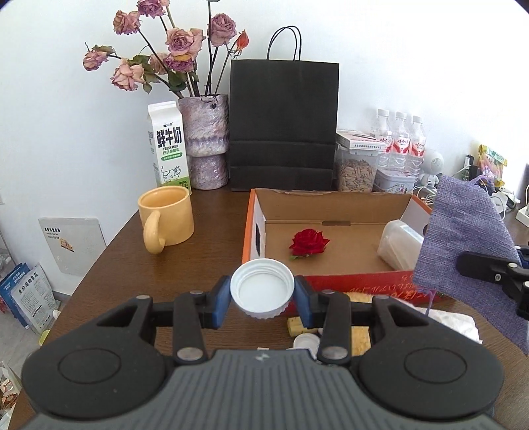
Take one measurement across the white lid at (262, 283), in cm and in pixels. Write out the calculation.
Actual size ~ 3.8 cm
Edge pixels: (262, 258), (262, 319)
Size in pixels = 319 - 258 = 61 px
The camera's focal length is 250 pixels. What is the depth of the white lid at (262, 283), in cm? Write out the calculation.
Distance from the camera = focal length * actual size / size in pixels = 250 * 3.8 / 61 = 15.6 cm
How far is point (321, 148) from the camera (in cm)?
56.1
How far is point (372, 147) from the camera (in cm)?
51.2
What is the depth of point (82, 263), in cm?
90.5
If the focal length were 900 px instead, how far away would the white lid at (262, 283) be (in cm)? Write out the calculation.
Distance from the camera = focal length * actual size / size in pixels = 900 * 3.8 / 61 = 56.1 cm
